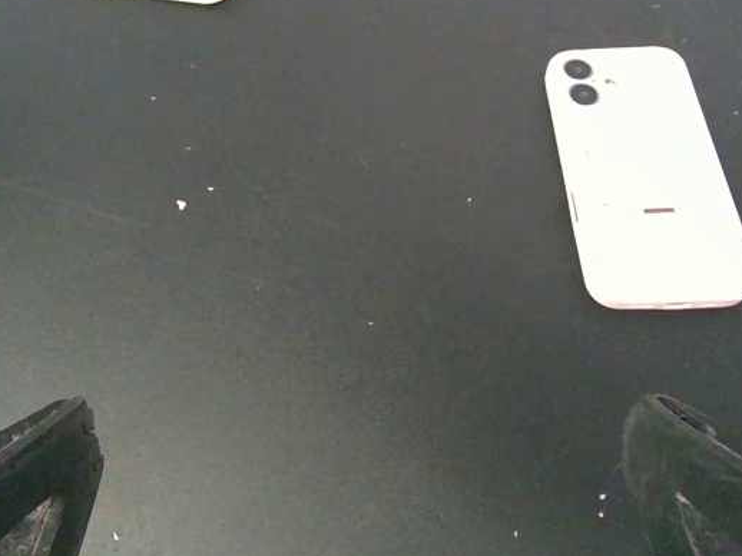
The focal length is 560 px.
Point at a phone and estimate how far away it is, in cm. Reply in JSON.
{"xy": [661, 241], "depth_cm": 26.2}
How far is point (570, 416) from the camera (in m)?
0.24
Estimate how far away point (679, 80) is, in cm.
29.9
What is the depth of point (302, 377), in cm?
25.8
